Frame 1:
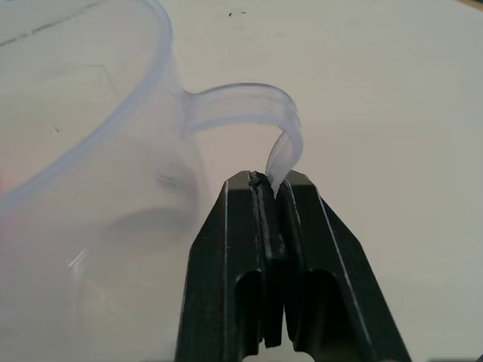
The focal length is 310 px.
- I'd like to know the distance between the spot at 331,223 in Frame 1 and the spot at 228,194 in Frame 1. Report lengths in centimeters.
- 2 cm
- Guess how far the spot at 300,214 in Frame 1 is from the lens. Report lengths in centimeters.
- 6 cm
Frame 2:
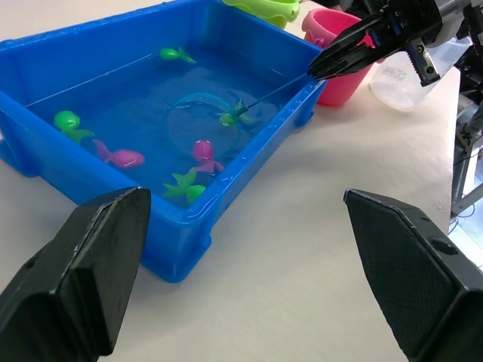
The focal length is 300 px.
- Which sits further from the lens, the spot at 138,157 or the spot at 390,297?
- the spot at 138,157
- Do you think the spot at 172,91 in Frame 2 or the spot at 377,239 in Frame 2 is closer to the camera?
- the spot at 377,239 in Frame 2
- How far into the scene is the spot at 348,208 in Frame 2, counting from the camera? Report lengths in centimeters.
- 10 cm
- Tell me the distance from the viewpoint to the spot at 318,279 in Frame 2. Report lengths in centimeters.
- 22 cm
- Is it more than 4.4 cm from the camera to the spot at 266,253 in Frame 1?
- yes
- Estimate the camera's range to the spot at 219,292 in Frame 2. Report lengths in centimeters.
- 20 cm
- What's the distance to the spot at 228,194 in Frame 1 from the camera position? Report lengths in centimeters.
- 7 cm
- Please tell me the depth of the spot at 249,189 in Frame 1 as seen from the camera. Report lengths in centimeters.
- 7 cm
